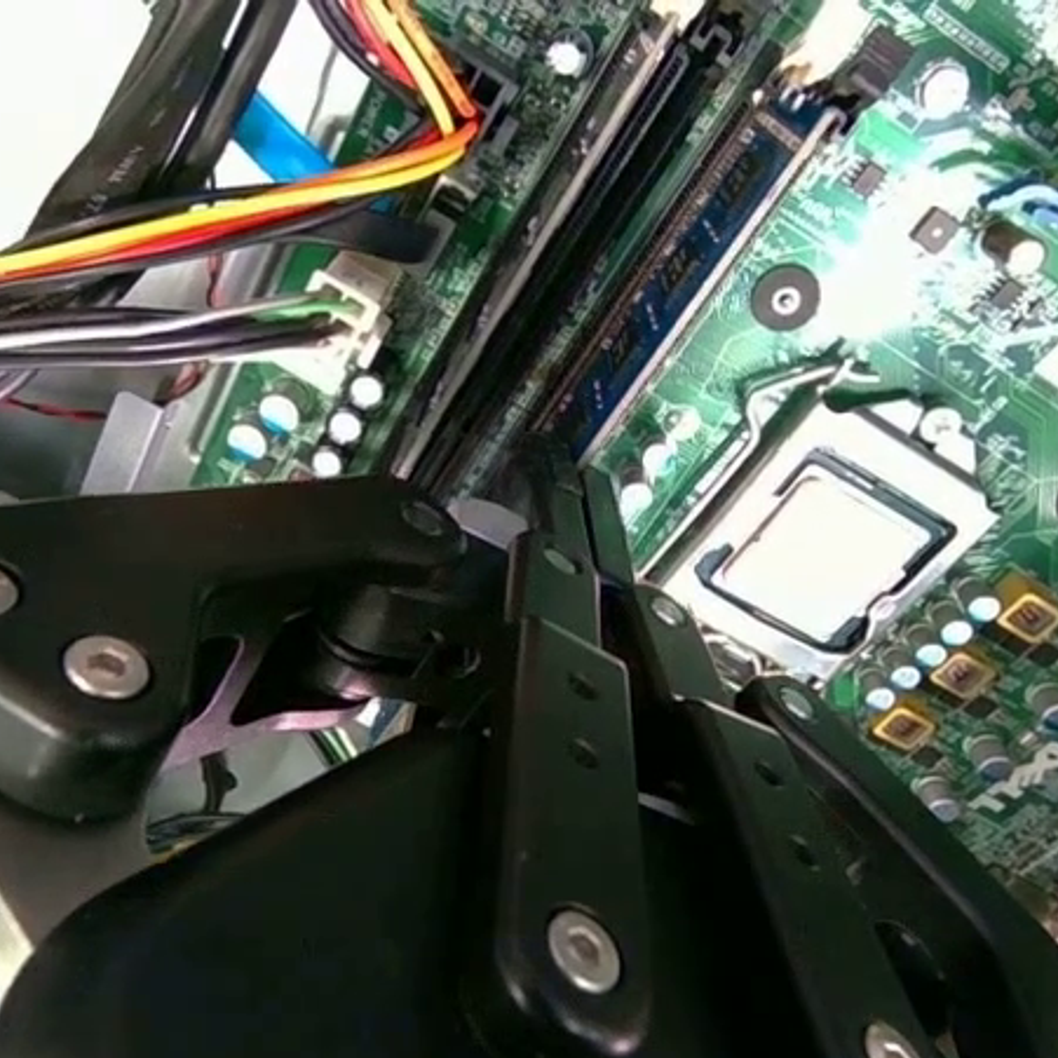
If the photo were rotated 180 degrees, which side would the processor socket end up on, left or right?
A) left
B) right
A
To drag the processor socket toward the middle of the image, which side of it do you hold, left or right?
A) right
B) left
B
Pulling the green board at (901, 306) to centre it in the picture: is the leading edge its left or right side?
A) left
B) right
A
